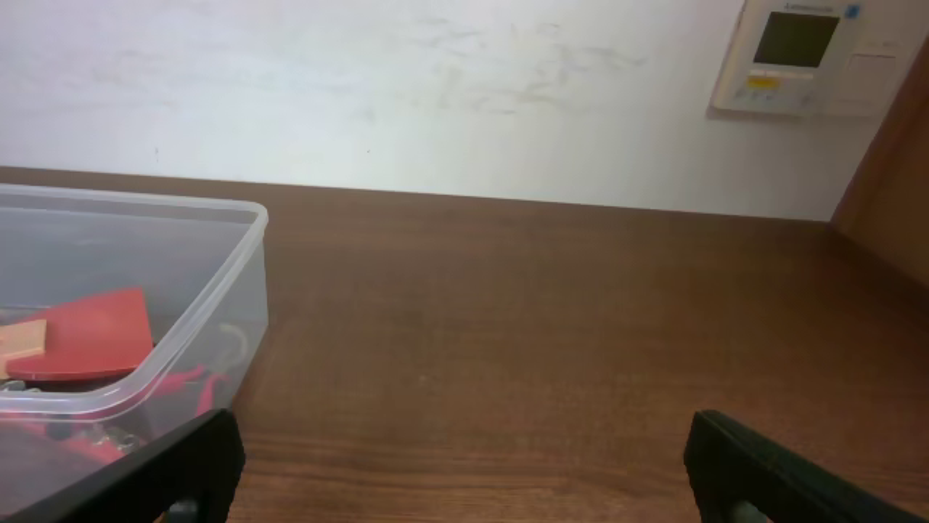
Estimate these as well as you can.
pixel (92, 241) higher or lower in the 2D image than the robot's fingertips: higher
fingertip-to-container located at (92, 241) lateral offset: left: 26.8 centimetres
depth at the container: 33.8 centimetres
